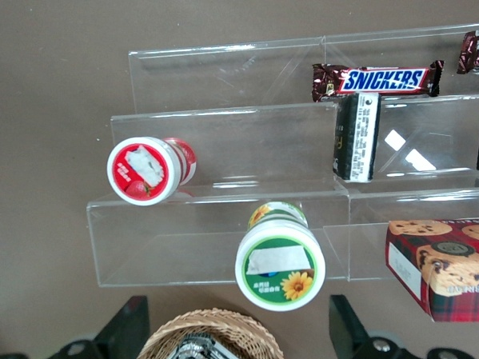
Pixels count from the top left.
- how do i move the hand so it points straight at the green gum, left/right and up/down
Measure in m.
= right 0.021 and up 0.006
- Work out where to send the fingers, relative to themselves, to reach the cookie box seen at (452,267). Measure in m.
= right 0.124, up 0.005 and forward 0.028
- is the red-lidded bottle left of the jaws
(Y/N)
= Y.
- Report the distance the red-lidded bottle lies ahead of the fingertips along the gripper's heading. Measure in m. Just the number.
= 0.094
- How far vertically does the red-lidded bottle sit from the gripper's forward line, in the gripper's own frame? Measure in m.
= up 0.059
